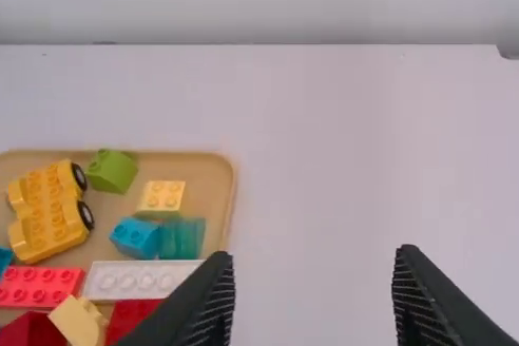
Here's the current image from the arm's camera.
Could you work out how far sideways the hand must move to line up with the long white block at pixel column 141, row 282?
For the fingers to line up with the long white block at pixel column 141, row 282, the hand should shift 13.7 cm to the left.
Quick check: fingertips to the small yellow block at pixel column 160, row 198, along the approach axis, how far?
Looking down the gripper's axis, the fingertips are behind the small yellow block at pixel column 160, row 198 by 23.3 cm.
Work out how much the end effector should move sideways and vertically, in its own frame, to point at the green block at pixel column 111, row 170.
To center the green block at pixel column 111, row 170 on the tool axis, the gripper moves 19.4 cm to the left and 14.3 cm down.
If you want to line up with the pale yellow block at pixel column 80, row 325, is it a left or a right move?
Measured against the claw, the pale yellow block at pixel column 80, row 325 lies left.
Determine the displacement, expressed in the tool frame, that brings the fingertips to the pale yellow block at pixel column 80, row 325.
In the end effector's own frame, reaching the pale yellow block at pixel column 80, row 325 takes a move of 16.4 cm to the left, 18.3 cm down and 12.5 cm forward.
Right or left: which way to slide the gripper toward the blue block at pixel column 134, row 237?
In this image, the blue block at pixel column 134, row 237 sits on the gripper's left.
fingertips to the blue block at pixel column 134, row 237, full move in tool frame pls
The TCP reaches the blue block at pixel column 134, row 237 after a tool-frame translation of 14.8 cm to the left, 16.3 cm down and 19.1 cm forward.
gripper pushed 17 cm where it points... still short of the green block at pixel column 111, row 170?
yep
